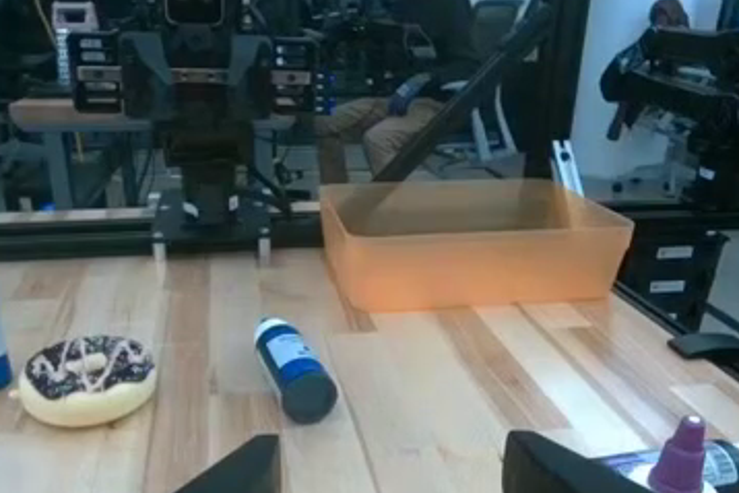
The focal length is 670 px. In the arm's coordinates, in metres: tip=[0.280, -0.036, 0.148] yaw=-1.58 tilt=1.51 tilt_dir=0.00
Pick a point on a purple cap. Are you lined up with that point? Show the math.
Purple cap: at (678, 471)
Going straight down, the gripper lands: below the picture
Offset right in the picture ≈ 0.091 m
Offset up in the picture ≈ 0.078 m
Picture right, in the arm's axes = (cos(yaw), sin(yaw)) = (cos(-1.58), sin(-1.58)) = (-0.009, -1.000)
Picture up, in the arm's axes = (-sin(yaw), cos(yaw)) = (1.000, -0.009)
Move = offset right × picture right + offset up × picture up = 0.091 × (-0.009, -1.000) + 0.078 × (1.000, -0.009) = (0.077, -0.092) m
Goal = tip + move = (0.280, -0.036) + (0.077, -0.092) = (0.357, -0.128) m
Length of the move = √(0.077² + (-0.092)²) = 0.120 m
Lined up (within 0.02 m)? 0.120 ≥ 0.02, so no
